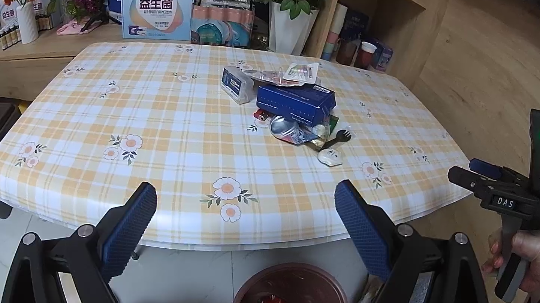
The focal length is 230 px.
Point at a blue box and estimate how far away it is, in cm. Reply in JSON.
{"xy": [308, 104], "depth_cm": 37.4}
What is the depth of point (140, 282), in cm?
52.3
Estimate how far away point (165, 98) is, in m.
0.449
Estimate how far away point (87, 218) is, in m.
0.239
